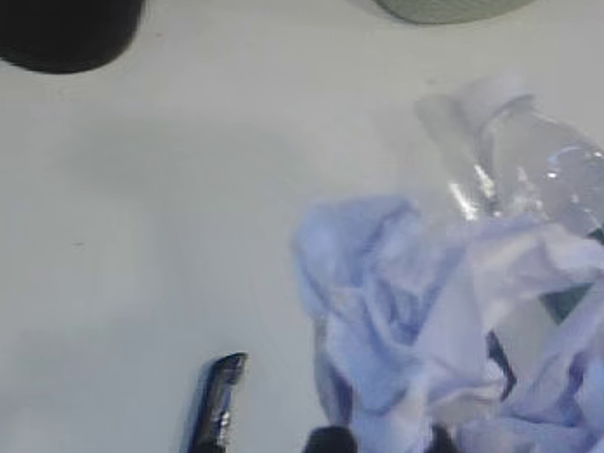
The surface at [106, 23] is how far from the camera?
The surface at [106, 23] sits about 36.2 cm away.
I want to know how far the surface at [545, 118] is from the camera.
It's about 40.8 cm away.
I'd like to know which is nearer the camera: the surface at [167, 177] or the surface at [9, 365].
Pretty sure it's the surface at [9, 365].
